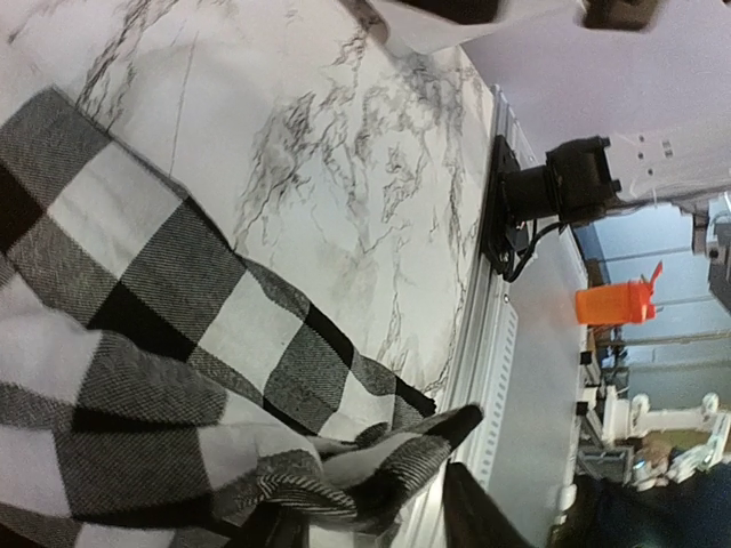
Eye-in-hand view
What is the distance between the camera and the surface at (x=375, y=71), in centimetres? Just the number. 28.5
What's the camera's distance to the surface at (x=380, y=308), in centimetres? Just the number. 25.3
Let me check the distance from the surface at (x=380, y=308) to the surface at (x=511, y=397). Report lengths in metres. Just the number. 0.242
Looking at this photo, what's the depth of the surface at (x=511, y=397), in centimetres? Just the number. 40.4
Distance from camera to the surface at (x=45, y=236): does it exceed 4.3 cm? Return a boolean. true
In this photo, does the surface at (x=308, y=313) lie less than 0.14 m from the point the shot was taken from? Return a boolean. false
